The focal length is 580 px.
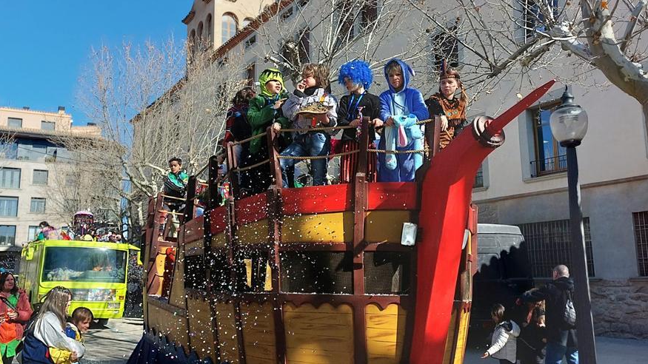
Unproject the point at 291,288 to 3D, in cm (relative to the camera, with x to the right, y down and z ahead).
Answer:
(-24, 78, 432)

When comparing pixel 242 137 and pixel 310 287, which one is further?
pixel 242 137

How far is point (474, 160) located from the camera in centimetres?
393

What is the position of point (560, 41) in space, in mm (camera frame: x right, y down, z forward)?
(2960, -1758, 7325)

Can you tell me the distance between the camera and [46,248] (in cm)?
1482

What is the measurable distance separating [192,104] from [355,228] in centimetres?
1635

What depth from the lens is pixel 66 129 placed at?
2832 centimetres

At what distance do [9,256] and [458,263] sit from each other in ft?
182

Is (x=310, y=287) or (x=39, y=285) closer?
(x=310, y=287)

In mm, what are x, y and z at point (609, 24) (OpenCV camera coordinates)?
(3323, -1834, 6813)

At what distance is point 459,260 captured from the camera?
13.6 feet

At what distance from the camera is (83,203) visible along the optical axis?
30.9 m

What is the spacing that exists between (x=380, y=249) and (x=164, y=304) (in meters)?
3.76

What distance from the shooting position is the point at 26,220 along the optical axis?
2029 inches

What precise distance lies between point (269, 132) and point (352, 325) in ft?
5.25

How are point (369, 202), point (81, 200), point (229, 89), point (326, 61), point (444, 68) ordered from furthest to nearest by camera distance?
point (81, 200) → point (229, 89) → point (326, 61) → point (444, 68) → point (369, 202)

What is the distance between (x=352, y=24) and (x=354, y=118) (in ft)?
27.1

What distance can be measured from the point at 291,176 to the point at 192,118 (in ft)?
49.0

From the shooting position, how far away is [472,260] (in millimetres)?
4501

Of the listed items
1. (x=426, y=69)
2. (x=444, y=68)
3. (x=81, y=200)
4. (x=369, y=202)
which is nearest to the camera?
(x=369, y=202)

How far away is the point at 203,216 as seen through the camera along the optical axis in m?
5.45

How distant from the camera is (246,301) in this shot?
4.50 meters

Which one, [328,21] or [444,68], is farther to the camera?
[328,21]
